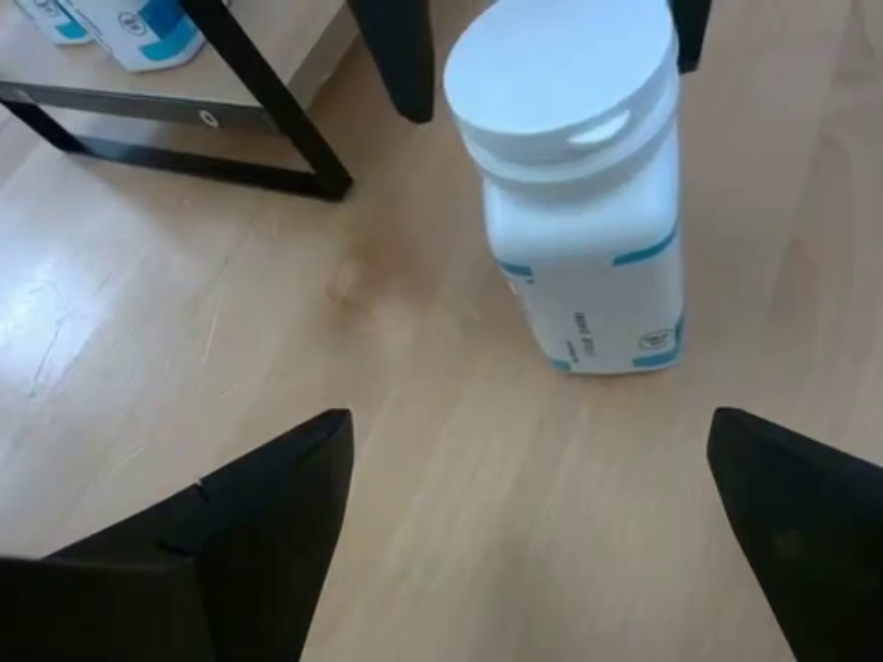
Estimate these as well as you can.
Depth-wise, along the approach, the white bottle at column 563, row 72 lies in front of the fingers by 1.0 cm.
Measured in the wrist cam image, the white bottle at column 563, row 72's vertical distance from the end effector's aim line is 6.3 cm up.
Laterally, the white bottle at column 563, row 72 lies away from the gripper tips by 0.5 cm right.
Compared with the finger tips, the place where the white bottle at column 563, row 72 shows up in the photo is higher.
